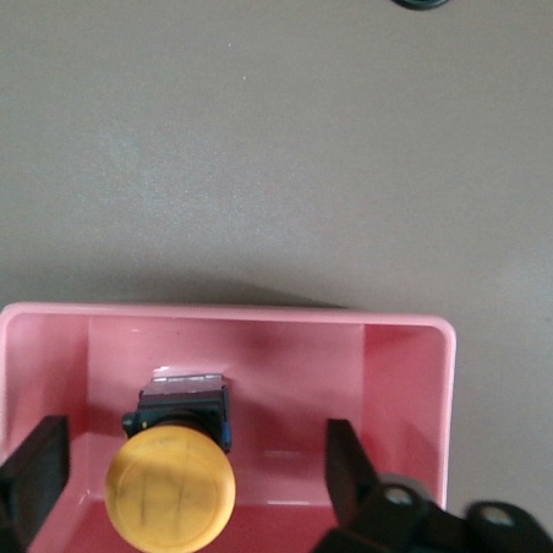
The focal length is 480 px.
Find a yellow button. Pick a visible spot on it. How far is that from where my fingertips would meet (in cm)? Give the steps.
Where the fingertips would meet: at (201, 433), depth ≈ 16.4 cm
Yellow button: at (171, 480), depth ≈ 13.9 cm
Ahead = object depth - fingertip depth = 13.9 - 16.4 = -2.5 cm
Right of the fingertips ≈ -0.7 cm
Down from the fingertips ≈ 0.5 cm
Total distance = sqrt(ahead^2 + right^2 + down^2) = sqrt((-2.5)^2 + (-0.7)^2 + 0.5^2) = 2.6 cm
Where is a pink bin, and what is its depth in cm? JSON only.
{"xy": [299, 366], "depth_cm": 22.0}
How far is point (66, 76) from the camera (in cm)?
21.5
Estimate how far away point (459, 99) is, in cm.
21.9
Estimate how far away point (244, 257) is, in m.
0.219
